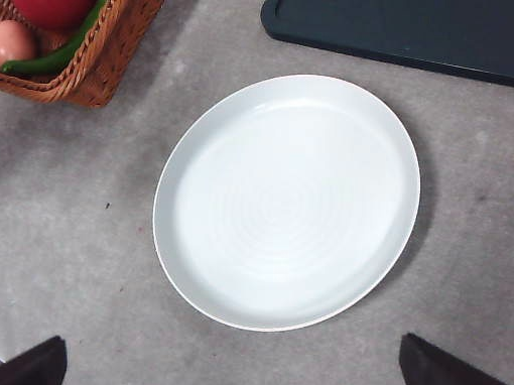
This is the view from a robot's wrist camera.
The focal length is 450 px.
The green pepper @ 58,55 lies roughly 15 in from the fingertips.
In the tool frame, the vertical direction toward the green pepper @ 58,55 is up.
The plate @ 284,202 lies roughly 8 in from the fingertips.
